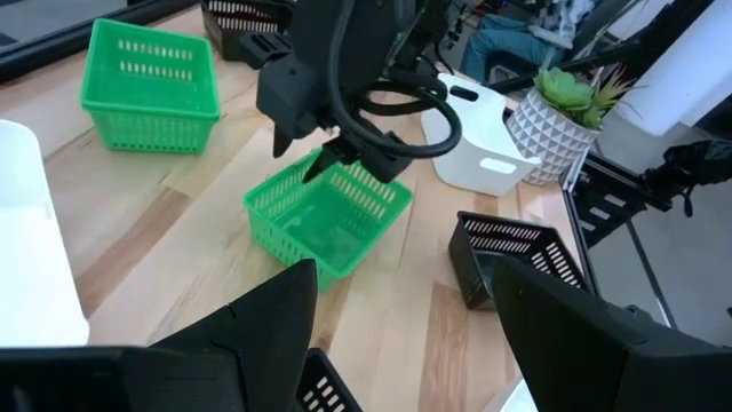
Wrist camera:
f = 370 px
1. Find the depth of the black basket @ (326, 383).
0.261 metres
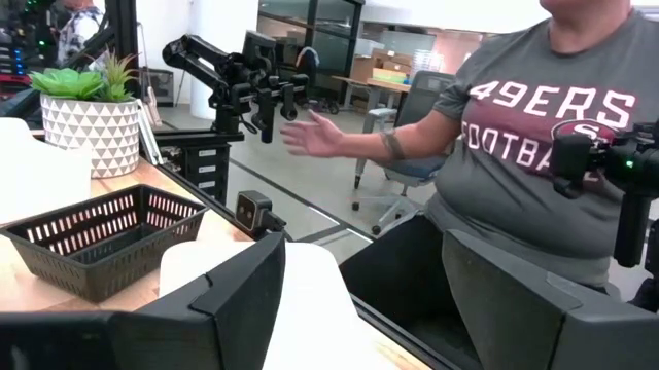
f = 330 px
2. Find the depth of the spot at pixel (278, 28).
4.667 metres
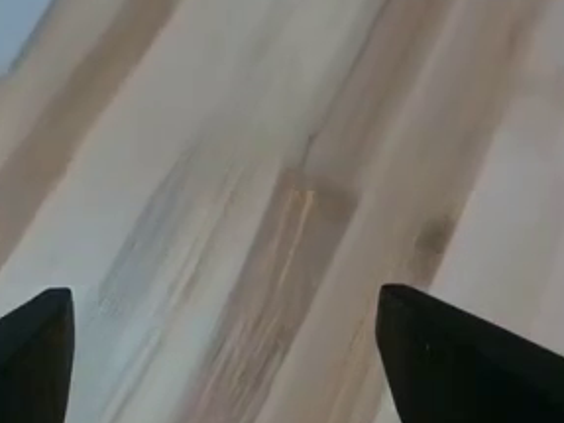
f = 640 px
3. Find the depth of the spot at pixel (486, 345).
0.085 metres
